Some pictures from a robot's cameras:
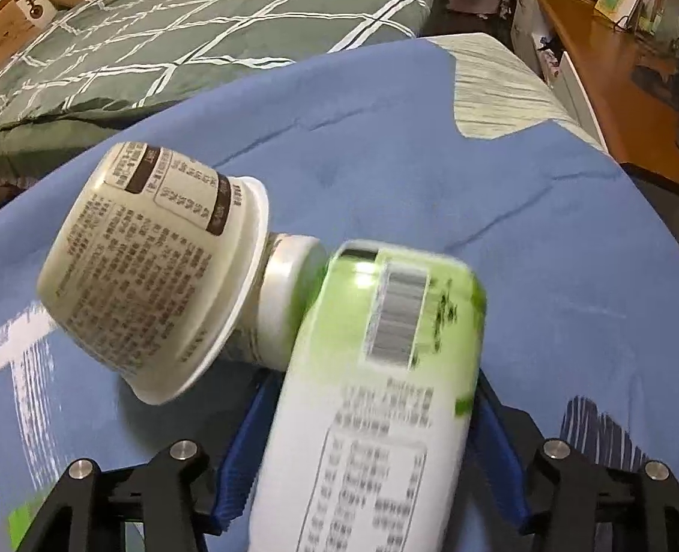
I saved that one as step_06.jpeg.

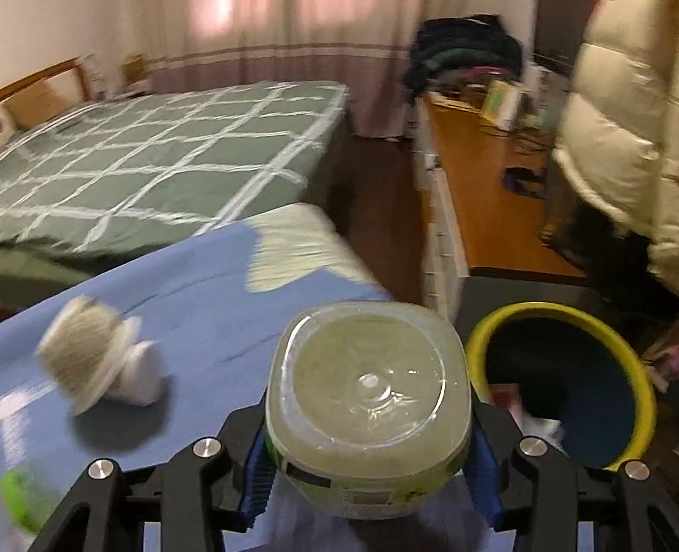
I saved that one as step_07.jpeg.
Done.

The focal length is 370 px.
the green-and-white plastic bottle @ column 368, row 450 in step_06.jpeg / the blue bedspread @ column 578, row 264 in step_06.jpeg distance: 0.14m.
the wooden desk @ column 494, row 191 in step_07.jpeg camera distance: 0.93m.
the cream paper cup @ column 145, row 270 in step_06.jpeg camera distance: 0.08m.
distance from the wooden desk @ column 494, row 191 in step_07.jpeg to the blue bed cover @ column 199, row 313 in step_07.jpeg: 0.86m.
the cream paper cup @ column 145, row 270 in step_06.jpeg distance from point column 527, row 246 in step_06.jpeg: 0.16m.
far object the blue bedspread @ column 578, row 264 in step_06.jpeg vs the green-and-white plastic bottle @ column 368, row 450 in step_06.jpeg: The blue bedspread.
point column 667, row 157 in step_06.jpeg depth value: 0.45m.
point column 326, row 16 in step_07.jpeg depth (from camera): 2.34m.
